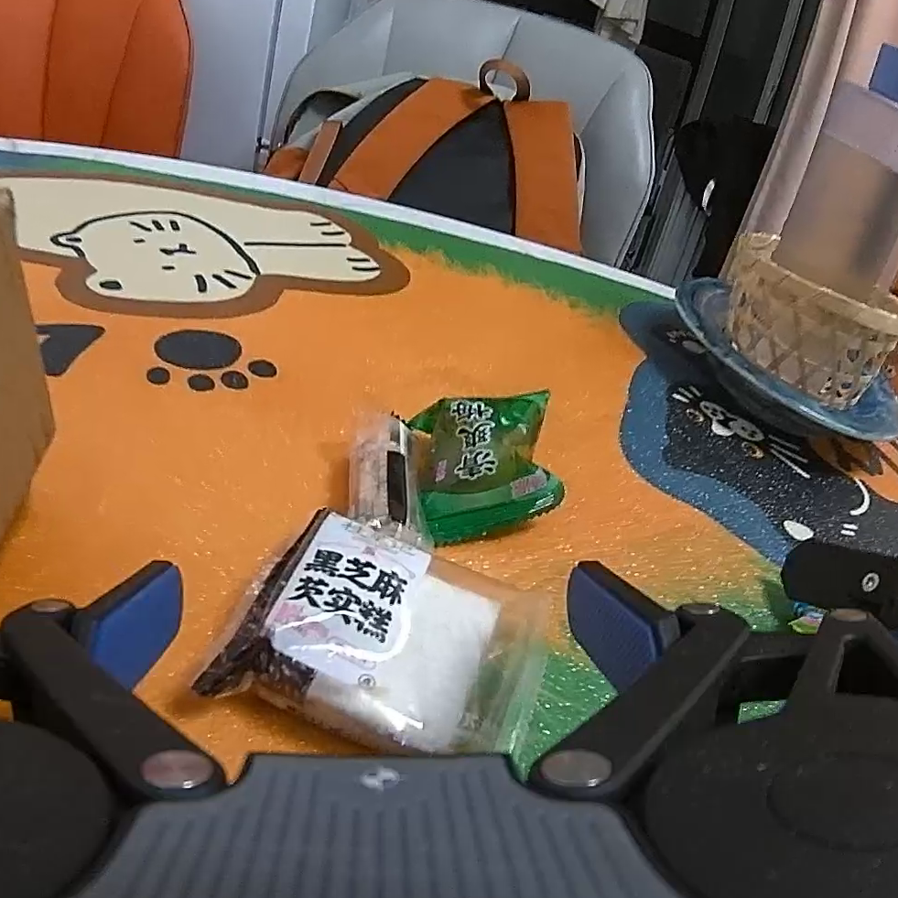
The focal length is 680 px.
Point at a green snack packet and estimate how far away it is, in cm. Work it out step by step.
Position in the image: (480, 465)
Opposite edges: (476, 397), (496, 533)
Apparent size = √((496 − 476)² + (533 − 397)²) = 137 px
Actual size ≈ 4.6 cm
Depth = focal length × actual size / apparent size = 680 × 4.6 / 137 = 22.8 cm
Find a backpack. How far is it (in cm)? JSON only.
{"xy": [448, 146], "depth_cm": 68.9}
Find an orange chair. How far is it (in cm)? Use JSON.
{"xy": [46, 54], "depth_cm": 84.5}
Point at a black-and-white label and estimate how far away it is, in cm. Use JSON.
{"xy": [373, 639], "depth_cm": 15.3}
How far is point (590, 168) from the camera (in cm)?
70.6
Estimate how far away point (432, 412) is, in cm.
23.7
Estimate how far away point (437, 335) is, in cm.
33.2
